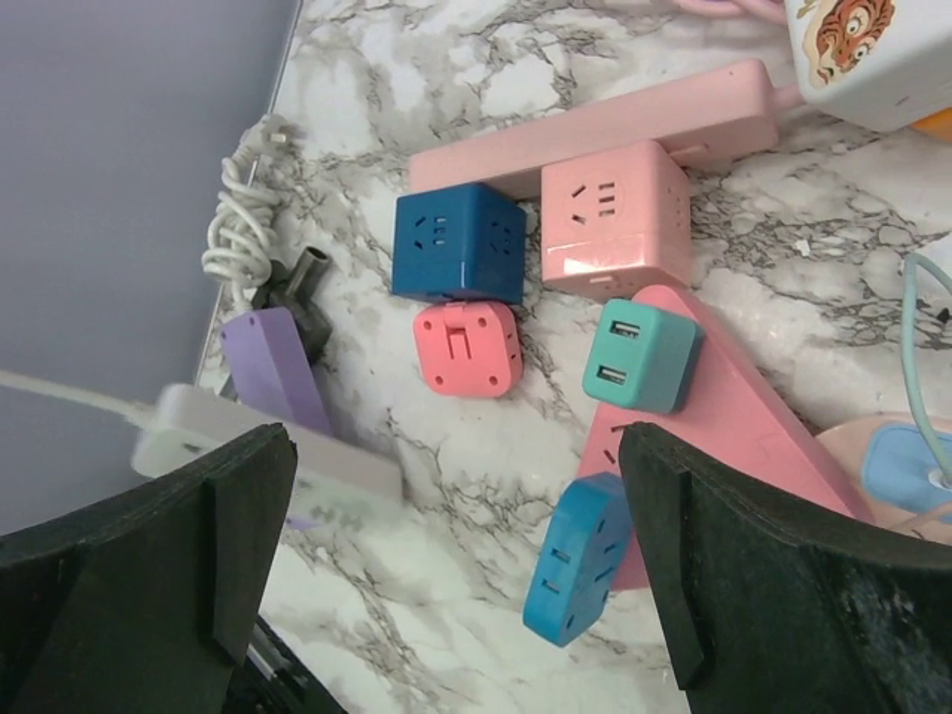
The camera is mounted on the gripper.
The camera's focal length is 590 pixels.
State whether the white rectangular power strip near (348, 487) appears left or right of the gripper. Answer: Left
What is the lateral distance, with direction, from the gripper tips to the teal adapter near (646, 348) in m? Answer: Right by 0.067 meters
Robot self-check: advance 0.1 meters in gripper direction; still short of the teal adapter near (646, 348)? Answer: Nope
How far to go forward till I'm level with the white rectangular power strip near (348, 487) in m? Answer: 0.093 meters
